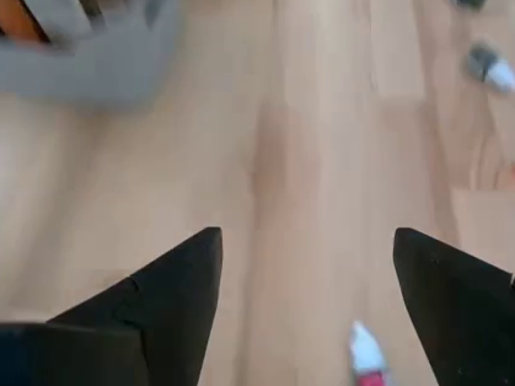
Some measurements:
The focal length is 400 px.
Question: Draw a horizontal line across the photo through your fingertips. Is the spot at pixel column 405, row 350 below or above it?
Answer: Below.

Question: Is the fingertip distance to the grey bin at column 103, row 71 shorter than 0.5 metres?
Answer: Yes.

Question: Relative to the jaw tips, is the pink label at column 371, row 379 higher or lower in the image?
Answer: Lower.

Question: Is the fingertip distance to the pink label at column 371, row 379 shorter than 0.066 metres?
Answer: No.

